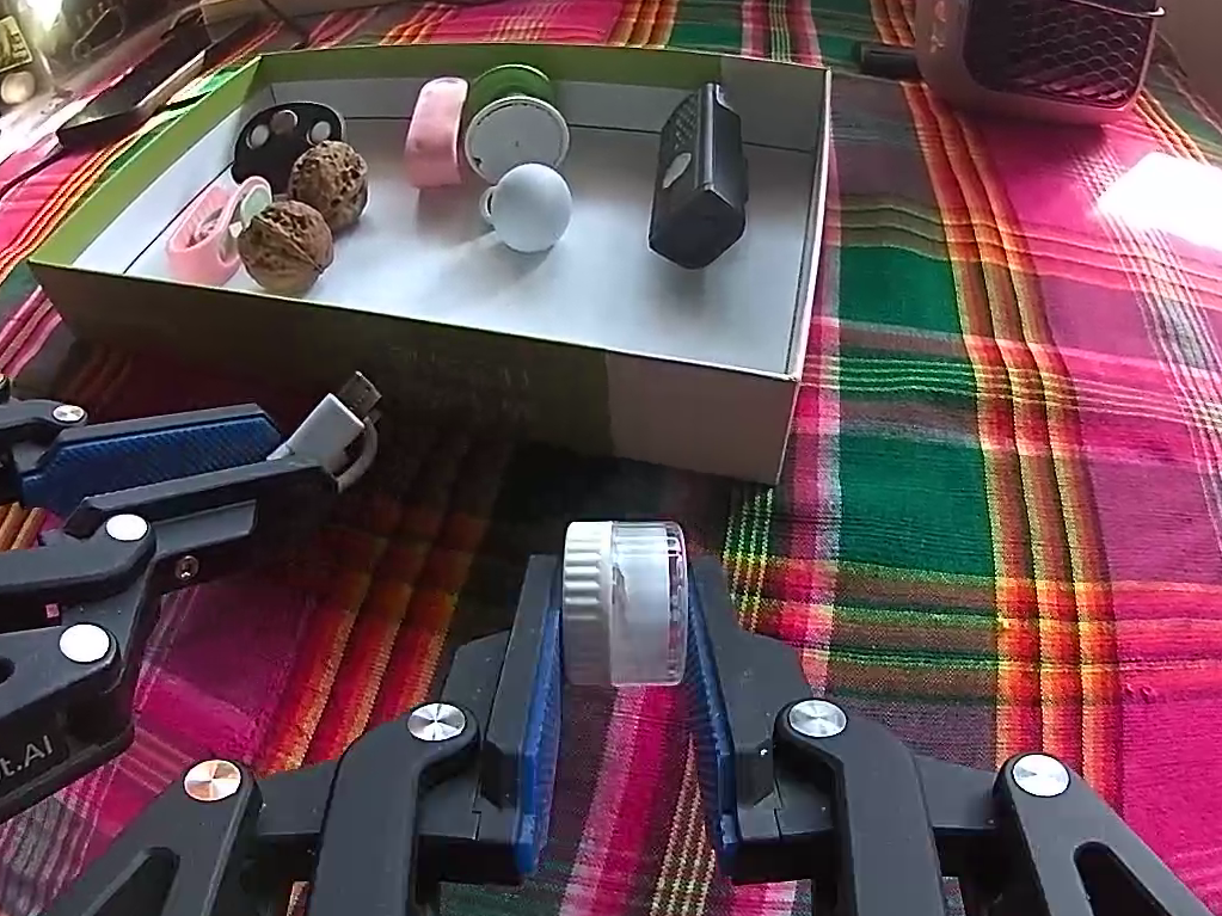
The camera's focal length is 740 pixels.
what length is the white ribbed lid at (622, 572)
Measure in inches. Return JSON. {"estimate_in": 1}
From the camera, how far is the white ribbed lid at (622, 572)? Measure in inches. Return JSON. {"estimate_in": 4}
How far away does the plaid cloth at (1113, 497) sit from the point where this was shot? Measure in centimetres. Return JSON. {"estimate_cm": 15}
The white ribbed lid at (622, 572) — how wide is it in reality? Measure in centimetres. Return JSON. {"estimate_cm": 2}
